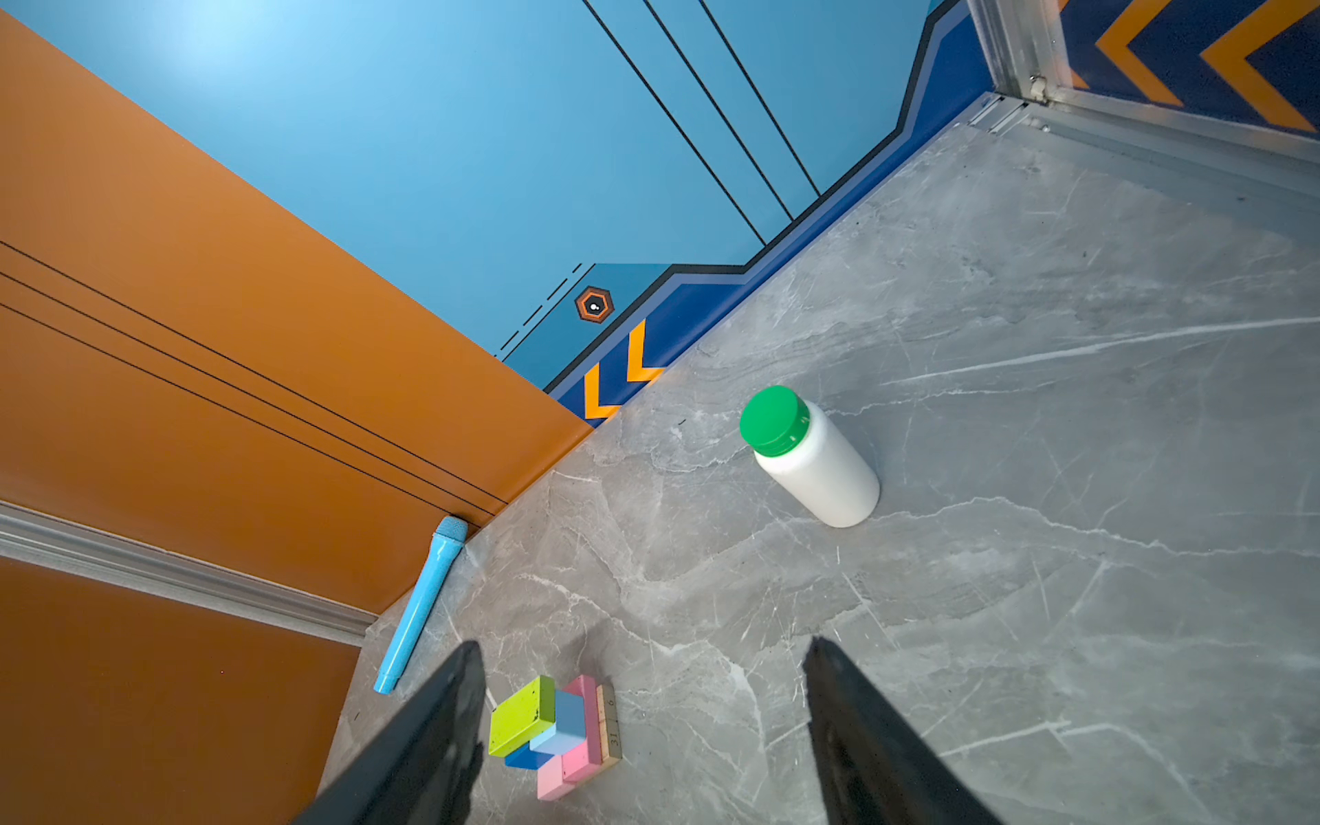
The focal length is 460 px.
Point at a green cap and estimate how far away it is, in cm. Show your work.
Position in the image: (777, 416)
Opposite edges: (751, 445), (799, 397)
Apparent size = sqrt((799 - 751)^2 + (445 - 397)^2) = 68 px
Real size ≈ 3.8 cm
Depth = focal length * real size / apparent size = 460 * 3.8 / 68 = 25.7 cm
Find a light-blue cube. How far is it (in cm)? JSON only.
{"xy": [566, 734], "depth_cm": 34.0}
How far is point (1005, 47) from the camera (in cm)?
42.0
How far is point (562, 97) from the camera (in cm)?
42.7
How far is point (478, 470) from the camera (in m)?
0.69
